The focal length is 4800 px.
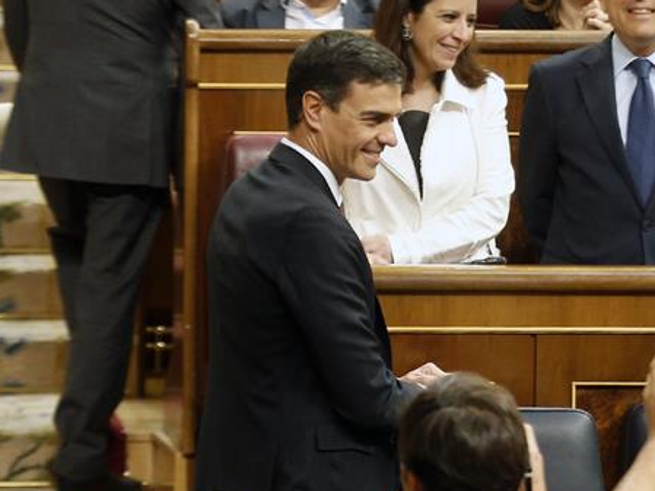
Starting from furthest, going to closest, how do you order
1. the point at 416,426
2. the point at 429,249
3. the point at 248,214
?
the point at 429,249 → the point at 248,214 → the point at 416,426

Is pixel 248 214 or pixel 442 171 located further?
pixel 442 171

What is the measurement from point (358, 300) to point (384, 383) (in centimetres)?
11

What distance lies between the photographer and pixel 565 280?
6542 mm

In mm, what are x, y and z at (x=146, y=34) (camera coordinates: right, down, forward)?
(-316, -369, 8401)

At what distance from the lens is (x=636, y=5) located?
7.50 m

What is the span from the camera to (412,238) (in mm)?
7223

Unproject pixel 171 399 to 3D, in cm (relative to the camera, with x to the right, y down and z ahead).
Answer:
(-28, 27, 853)

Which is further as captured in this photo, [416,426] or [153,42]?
[153,42]

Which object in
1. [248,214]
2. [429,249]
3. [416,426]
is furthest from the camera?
[429,249]

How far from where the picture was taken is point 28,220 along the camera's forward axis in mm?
9691

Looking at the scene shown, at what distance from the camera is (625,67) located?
756cm

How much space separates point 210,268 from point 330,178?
191mm

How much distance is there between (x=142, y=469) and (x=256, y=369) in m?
2.75

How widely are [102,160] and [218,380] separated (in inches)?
88.4

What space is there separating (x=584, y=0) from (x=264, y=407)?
292 centimetres

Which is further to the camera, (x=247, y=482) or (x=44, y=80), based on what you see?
(x=44, y=80)

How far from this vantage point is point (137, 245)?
8.44m

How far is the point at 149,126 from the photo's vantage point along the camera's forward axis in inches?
329

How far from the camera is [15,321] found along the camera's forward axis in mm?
9421

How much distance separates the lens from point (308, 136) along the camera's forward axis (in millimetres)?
6061

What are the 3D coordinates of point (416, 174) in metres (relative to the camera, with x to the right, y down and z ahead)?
(0.13, -0.11, 7.23)

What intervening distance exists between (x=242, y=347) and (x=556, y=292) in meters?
0.69
